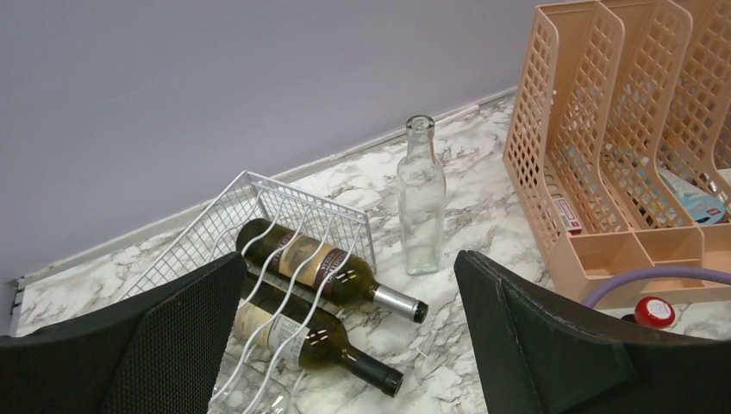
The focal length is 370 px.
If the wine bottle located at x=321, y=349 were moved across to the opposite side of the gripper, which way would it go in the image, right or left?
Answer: right
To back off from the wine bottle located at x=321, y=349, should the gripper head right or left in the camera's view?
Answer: right
